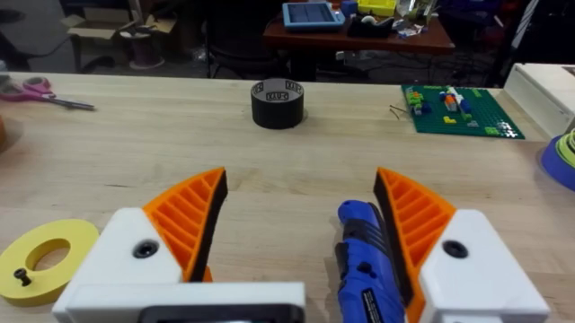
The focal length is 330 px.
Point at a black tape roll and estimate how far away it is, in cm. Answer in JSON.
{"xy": [276, 101], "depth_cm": 49.6}
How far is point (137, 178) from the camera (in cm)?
41.7
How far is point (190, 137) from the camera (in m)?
0.491
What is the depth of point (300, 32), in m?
1.183
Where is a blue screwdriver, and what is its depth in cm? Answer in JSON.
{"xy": [365, 260], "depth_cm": 28.3}
